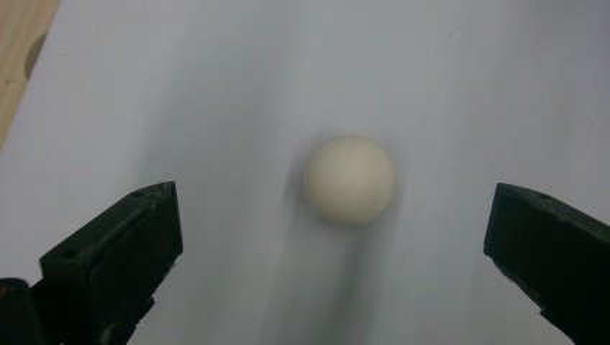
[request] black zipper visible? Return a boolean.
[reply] false
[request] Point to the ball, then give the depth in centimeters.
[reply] column 348, row 178, 12.4 cm
